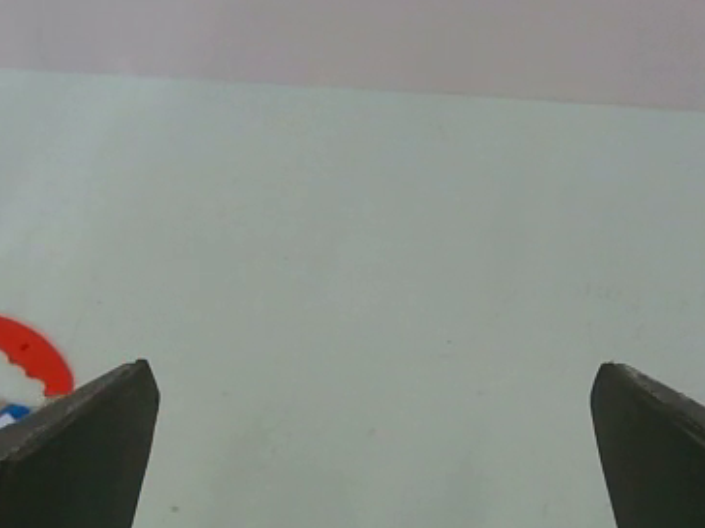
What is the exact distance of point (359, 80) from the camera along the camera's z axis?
75.5 centimetres

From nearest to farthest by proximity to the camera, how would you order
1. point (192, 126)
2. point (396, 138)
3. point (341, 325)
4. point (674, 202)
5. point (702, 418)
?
point (702, 418) → point (341, 325) → point (674, 202) → point (396, 138) → point (192, 126)

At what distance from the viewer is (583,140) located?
2.182 feet

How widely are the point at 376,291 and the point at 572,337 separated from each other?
147mm

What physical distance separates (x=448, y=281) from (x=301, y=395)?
14.3cm

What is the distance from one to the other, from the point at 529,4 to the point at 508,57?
54 millimetres

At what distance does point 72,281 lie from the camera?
0.618m

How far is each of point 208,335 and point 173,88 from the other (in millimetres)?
337

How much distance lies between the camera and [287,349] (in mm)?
545

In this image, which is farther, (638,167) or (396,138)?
(396,138)

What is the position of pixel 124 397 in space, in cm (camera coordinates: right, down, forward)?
(-4.0, 2.3, 13.3)

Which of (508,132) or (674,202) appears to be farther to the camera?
(508,132)

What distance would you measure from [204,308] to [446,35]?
332mm

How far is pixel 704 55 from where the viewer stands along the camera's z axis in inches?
25.31

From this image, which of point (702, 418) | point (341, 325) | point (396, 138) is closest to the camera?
point (702, 418)

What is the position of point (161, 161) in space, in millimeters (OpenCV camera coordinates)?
(-176, -94, 711)

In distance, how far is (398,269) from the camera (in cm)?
58.4

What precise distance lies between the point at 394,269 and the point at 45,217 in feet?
1.048

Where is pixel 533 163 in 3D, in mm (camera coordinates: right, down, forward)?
(156, -86, 650)

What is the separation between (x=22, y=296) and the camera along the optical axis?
0.614 meters

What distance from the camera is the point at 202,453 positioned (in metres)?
0.492

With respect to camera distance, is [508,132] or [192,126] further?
[192,126]

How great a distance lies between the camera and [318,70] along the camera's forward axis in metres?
0.760
